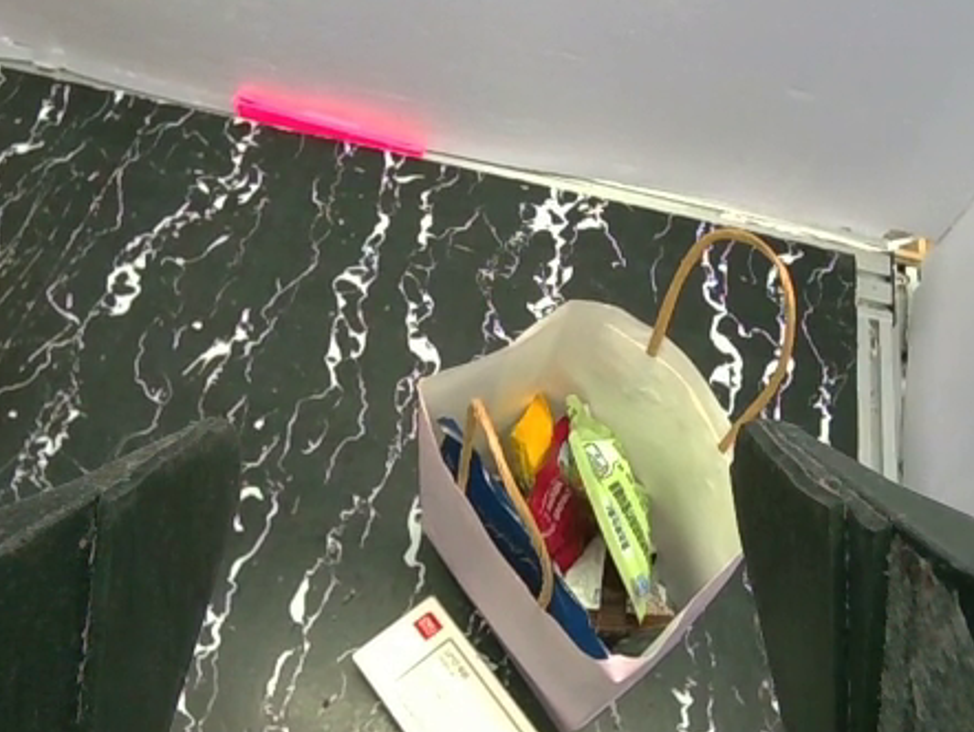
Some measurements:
Centering the tool tip on the light green packet at pixel (600, 470) calls for a sideways translation of 0.04 m right.
The gripper's remaining advance to be level with the bag at pixel (589, 351) is 0.18 m.
To reach the bag at pixel (589, 351), the hand has to go right.
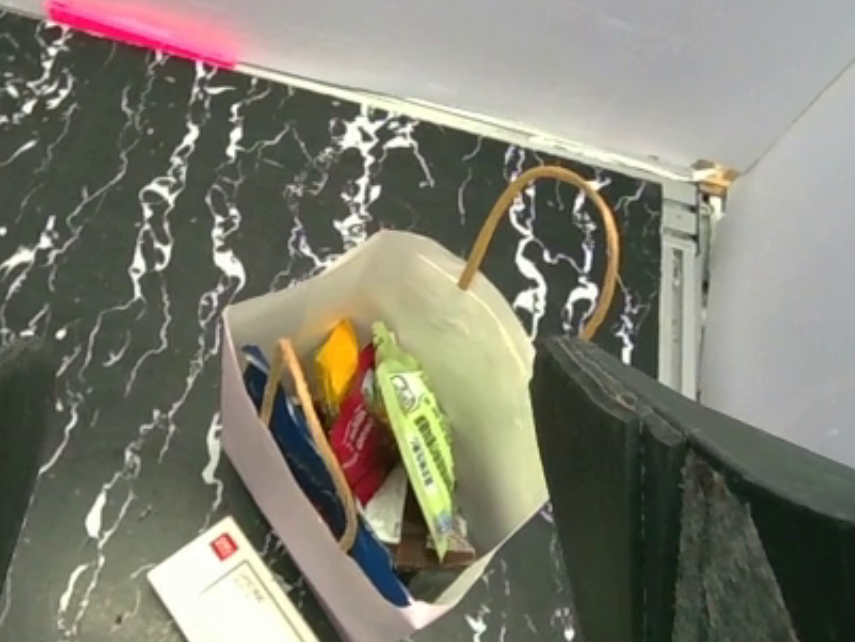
Centering the tool tip on the bag at pixel (446, 314) calls for a sideways translation of 0.06 m right.
The gripper's remaining advance to be level with the white box at pixel (250, 638) is 0.04 m.
To reach the light green packet at pixel (412, 410), the hand has to go right.
